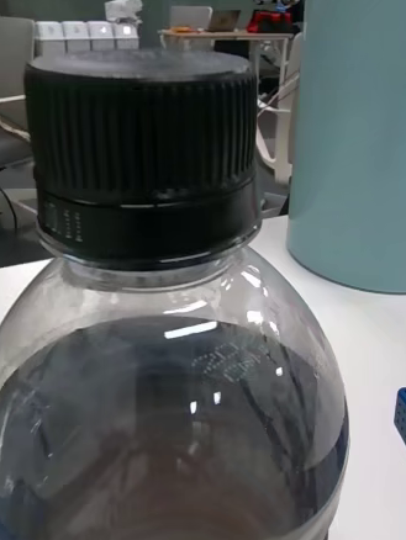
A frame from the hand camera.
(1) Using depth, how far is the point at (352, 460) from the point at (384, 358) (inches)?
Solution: 3.4 in
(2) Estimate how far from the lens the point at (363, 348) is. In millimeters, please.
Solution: 298 mm
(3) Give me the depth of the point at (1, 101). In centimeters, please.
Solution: 205.1 cm
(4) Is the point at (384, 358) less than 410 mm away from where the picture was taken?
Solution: Yes
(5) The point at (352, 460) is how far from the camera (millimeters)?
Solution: 222 mm
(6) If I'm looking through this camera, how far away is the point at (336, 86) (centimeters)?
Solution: 30.8 cm
